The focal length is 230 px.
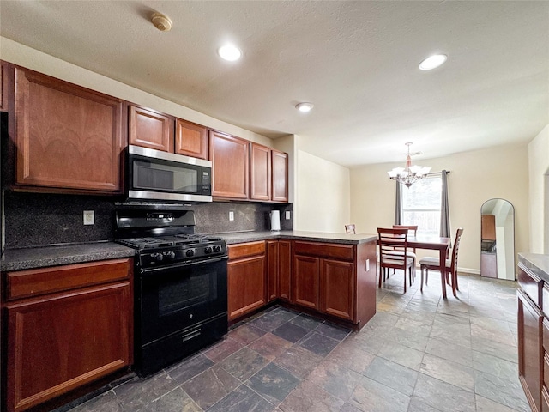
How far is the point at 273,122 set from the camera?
3104 mm

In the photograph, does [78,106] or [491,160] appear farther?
[491,160]

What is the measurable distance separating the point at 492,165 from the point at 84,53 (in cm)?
614

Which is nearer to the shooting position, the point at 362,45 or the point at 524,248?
the point at 362,45

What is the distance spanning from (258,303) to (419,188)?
14.8 feet

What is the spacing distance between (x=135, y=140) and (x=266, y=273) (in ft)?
6.32

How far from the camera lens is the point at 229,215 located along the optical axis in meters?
3.15

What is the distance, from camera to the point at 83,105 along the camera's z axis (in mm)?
1773

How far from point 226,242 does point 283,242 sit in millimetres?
838

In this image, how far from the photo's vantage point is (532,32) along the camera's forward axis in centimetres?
151

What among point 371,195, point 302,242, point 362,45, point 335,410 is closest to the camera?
point 335,410

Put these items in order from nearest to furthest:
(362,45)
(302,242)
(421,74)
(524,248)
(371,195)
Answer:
(362,45)
(421,74)
(302,242)
(524,248)
(371,195)

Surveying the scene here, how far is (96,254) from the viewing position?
153cm

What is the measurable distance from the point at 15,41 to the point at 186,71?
1155mm

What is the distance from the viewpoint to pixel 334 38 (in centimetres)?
159

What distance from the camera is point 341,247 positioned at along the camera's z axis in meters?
2.39

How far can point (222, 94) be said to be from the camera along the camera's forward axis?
2.39 meters

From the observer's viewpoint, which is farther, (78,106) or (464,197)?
(464,197)

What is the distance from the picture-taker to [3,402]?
1234 mm

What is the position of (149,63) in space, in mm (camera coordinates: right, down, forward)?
(-1026, -1167, 1901)

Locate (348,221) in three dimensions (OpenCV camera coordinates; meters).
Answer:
(1.99, 0.43, 6.21)

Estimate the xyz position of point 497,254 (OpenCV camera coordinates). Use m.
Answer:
(4.09, 0.89, 4.23)

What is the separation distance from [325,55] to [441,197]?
4487 millimetres
